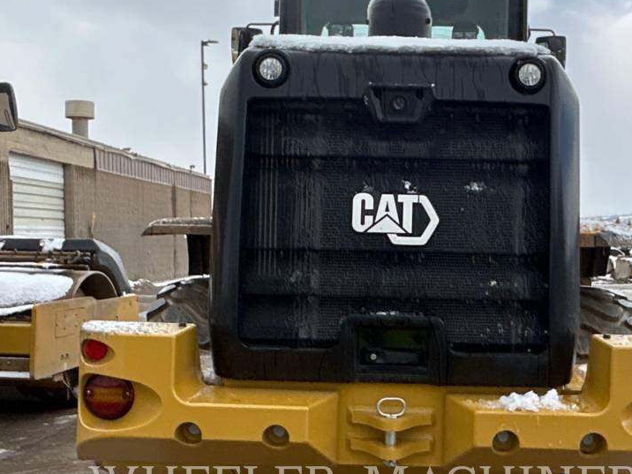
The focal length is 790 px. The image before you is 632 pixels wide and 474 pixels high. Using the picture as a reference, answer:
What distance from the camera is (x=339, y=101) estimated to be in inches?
102

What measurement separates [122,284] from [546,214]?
508 centimetres

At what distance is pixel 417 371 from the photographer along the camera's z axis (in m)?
2.56

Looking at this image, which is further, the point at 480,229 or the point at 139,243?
the point at 139,243

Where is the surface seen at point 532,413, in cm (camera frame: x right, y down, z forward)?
(65, 53, 233)

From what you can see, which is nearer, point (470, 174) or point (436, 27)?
point (470, 174)

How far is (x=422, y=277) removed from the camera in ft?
8.53

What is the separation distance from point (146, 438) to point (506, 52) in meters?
1.66

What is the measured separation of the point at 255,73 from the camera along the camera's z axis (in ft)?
8.50

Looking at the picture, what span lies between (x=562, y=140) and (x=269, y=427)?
1299 millimetres

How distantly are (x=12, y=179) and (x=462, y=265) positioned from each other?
12.4 m

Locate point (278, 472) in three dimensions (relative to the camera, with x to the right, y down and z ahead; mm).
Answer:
(-116, 758, 2582)

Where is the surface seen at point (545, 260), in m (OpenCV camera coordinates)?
(0.77, 0.08, 2.57)

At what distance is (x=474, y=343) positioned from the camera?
2.57 metres

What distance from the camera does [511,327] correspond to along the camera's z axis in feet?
8.46

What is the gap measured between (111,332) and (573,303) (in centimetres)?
147

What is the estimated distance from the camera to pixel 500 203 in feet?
8.51

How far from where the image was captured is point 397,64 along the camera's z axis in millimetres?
2566

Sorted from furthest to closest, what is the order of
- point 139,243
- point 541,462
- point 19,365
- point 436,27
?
point 139,243 → point 19,365 → point 436,27 → point 541,462

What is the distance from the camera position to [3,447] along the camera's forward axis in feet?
17.2

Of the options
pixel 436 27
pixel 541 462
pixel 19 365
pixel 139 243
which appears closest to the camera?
pixel 541 462

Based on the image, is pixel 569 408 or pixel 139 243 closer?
pixel 569 408

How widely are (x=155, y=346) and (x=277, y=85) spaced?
903mm
